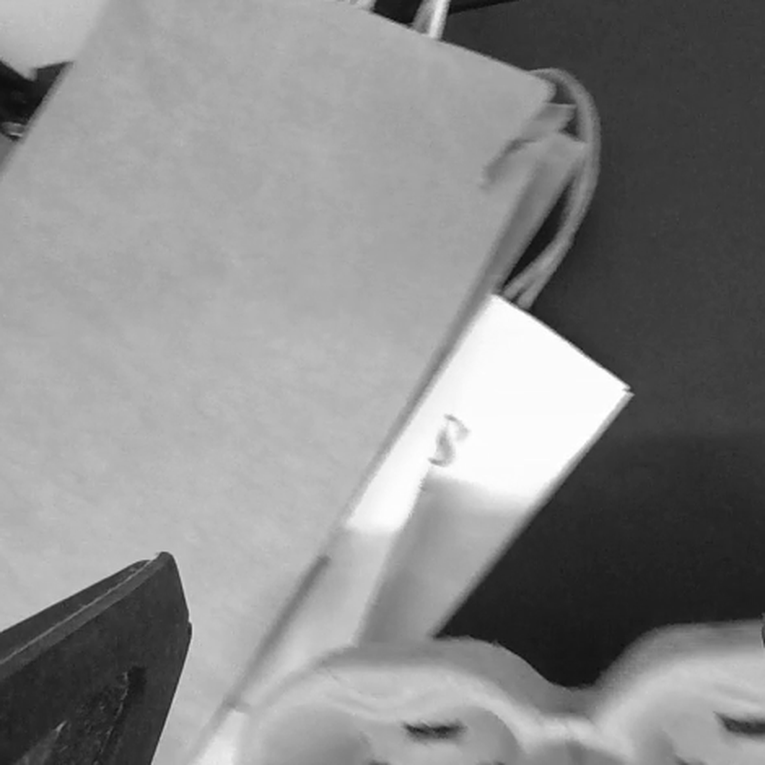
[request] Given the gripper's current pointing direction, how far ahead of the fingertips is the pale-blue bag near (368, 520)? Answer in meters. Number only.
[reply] 0.126
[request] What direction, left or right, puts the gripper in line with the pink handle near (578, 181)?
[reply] right
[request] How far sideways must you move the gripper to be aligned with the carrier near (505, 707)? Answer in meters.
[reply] 0.008 right
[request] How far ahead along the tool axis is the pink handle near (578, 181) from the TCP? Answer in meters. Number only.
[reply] 0.196
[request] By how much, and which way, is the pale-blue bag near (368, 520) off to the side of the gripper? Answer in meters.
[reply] 0.043 left
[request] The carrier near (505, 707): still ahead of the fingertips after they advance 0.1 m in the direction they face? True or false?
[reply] false
